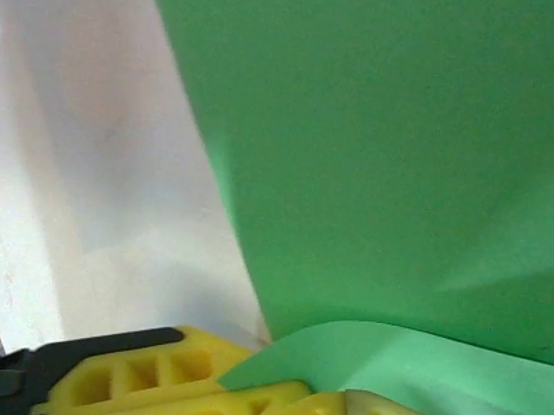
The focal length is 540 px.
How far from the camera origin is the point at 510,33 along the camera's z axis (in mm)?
76

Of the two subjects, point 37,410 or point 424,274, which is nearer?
point 424,274

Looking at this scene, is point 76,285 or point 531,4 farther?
point 76,285

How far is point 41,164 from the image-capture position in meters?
0.284

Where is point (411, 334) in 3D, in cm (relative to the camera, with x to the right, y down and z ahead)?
(2.8, 2.6, 10.8)

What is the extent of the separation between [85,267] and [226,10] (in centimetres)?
19.1

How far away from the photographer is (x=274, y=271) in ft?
0.473

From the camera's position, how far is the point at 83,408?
0.134 metres

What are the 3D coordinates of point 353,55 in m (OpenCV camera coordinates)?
(0.014, -0.028, 0.101)

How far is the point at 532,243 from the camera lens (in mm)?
82

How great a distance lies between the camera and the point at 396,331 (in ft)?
0.366

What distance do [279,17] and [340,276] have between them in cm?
5.8

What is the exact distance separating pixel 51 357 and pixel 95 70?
3.92 inches

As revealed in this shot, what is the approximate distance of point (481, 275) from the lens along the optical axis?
91mm

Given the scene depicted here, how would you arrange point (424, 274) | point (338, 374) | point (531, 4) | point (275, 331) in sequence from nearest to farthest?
point (531, 4) < point (424, 274) < point (338, 374) < point (275, 331)

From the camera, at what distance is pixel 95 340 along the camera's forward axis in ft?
0.498

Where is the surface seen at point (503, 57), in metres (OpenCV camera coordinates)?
(0.034, -0.022, 0.077)

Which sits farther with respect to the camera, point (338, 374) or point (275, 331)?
point (275, 331)

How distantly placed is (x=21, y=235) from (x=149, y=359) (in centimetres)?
26.9

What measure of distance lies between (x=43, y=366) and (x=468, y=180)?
0.385ft

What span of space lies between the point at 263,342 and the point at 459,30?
0.360ft

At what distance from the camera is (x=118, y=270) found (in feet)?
0.800

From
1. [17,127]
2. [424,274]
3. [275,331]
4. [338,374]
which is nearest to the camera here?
[424,274]
